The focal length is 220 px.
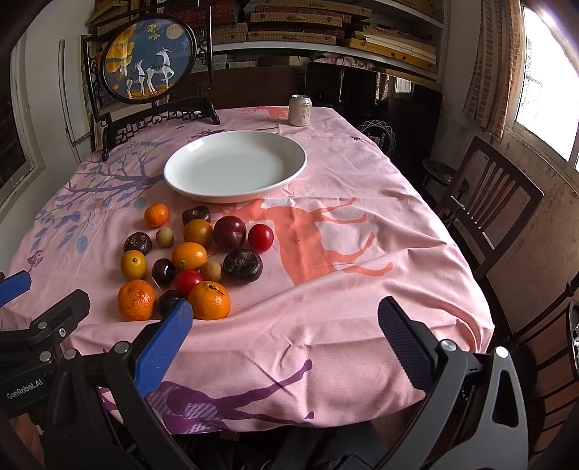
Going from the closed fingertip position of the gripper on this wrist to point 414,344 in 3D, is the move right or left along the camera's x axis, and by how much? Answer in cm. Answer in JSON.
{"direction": "right", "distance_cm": 4.9}

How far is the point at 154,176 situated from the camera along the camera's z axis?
0.380 meters

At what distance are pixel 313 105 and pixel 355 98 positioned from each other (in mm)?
262

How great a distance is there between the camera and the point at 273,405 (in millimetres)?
142

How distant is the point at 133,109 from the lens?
3.346 feet

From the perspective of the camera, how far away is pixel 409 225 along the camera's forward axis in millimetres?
297

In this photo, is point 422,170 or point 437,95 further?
point 422,170

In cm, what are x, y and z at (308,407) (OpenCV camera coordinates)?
(1.8, 14.4, 14.6)

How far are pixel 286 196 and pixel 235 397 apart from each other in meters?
0.278

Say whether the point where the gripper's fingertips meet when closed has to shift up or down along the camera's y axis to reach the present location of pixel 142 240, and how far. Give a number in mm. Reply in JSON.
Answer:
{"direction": "up", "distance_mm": 30}

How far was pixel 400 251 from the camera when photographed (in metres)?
0.254

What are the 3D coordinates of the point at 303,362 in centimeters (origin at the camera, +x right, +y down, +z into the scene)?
(1.4, 10.6, 16.5)

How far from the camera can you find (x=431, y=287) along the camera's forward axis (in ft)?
0.724

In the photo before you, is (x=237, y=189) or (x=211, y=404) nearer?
(x=211, y=404)

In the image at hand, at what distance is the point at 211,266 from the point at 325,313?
0.410ft

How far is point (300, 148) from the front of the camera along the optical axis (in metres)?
0.396

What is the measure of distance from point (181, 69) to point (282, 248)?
65.2cm

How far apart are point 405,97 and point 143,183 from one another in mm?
1471

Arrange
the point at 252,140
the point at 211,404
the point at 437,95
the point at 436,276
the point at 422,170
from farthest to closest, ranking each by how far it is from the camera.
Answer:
1. the point at 422,170
2. the point at 437,95
3. the point at 252,140
4. the point at 436,276
5. the point at 211,404

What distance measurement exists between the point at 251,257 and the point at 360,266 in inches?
4.66

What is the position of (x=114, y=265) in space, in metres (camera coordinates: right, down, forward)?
(-0.230, 0.039, 0.232)

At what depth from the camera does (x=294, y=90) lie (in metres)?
1.118

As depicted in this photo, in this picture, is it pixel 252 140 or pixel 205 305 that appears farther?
pixel 252 140

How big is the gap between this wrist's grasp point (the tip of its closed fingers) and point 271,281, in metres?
0.109

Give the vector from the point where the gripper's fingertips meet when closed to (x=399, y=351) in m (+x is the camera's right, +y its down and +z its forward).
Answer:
(0.050, 0.015, -0.048)

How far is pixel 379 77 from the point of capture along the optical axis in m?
1.001

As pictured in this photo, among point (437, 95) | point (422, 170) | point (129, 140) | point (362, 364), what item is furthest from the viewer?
point (422, 170)
